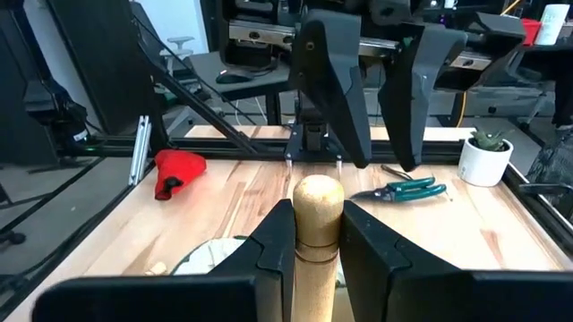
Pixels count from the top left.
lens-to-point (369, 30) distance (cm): 17
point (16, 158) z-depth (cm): 234
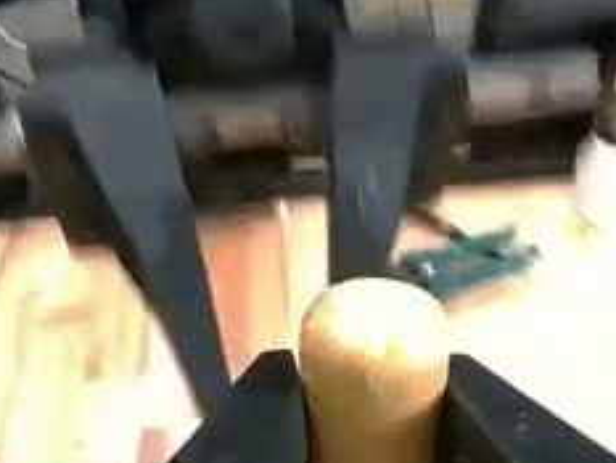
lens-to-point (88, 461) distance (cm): 54
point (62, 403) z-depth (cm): 57
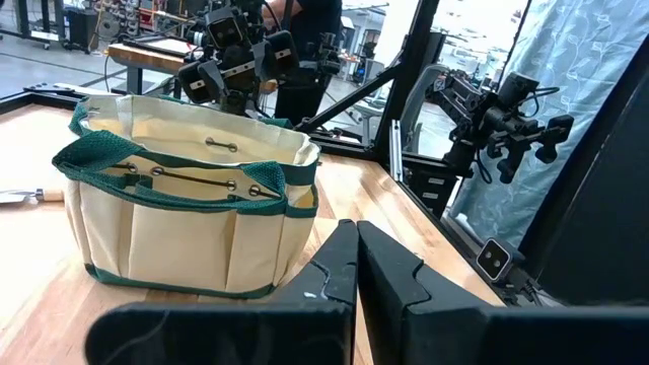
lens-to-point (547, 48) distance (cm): 126
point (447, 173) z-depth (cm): 87
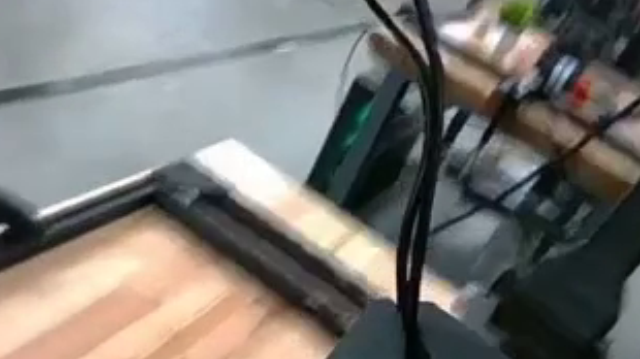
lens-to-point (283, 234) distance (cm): 66
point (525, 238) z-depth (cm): 257
